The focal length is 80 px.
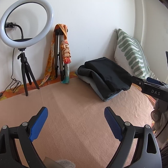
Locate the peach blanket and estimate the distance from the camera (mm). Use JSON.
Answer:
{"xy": [75, 116], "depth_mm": 276}

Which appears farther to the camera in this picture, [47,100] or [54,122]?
[47,100]

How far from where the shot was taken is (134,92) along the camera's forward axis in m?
0.467

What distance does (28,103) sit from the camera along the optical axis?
0.938 feet

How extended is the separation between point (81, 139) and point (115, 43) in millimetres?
829

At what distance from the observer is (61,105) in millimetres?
308

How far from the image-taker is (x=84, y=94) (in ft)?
1.288

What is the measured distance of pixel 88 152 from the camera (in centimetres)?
17.2

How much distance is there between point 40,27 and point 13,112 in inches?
17.19

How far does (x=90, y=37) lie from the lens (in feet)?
1.661

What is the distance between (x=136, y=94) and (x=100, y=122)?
0.345 metres

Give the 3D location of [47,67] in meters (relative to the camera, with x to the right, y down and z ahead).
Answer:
(-0.216, -0.100, 0.431)

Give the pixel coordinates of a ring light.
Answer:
(26,22)

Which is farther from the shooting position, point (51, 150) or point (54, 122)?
point (54, 122)

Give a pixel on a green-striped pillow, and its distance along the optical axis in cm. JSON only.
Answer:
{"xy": [132, 51], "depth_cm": 57.2}

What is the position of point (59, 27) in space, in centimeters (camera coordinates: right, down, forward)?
(-11.3, -27.9, 30.7)

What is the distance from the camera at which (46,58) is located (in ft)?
1.353

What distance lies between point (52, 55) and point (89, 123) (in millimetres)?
376

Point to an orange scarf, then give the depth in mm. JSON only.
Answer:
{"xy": [63, 51], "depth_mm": 353}

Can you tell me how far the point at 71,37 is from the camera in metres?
0.431

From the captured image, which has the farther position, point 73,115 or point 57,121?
point 73,115
